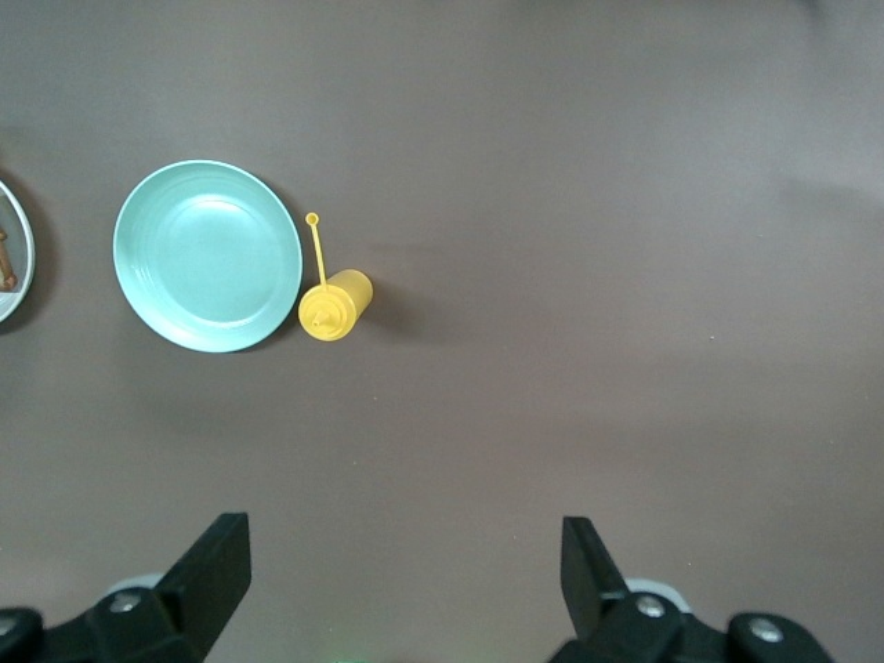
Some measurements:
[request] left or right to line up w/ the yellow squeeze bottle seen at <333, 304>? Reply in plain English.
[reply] The answer is left.
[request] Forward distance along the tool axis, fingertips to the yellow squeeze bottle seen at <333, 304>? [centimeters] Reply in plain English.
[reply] Close to 27.5 centimetres.
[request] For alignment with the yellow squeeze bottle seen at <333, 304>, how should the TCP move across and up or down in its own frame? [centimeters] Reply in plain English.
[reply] Go 7.7 centimetres to the left and 5.2 centimetres up.
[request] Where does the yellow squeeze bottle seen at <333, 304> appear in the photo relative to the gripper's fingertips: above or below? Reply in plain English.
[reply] The yellow squeeze bottle seen at <333, 304> appears above the gripper's fingertips in the photo.
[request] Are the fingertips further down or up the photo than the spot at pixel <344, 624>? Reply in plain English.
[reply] The fingertips are further up in the photo.
